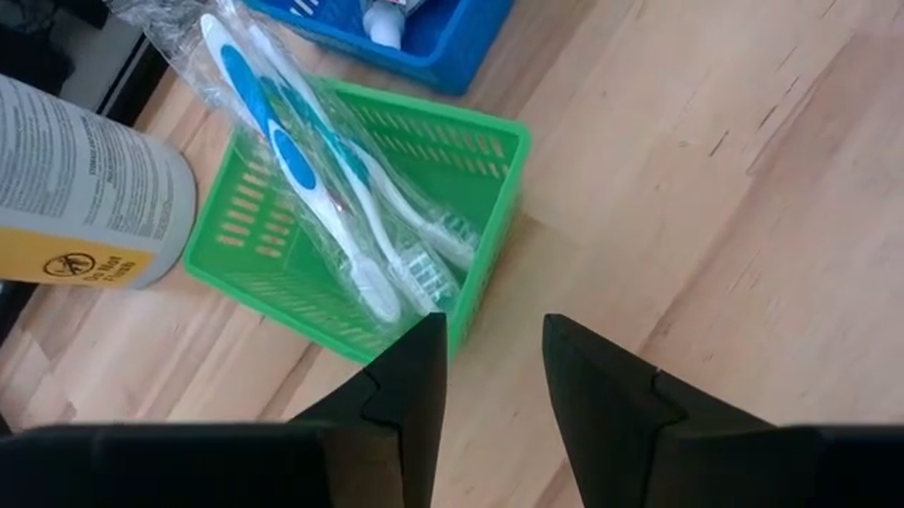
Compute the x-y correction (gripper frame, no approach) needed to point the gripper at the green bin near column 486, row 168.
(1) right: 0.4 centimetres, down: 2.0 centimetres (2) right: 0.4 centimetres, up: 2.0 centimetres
(2) right: 0.4 centimetres, up: 2.0 centimetres

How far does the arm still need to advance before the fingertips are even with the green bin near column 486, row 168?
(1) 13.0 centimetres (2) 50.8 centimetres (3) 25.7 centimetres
(1) 13.0 centimetres

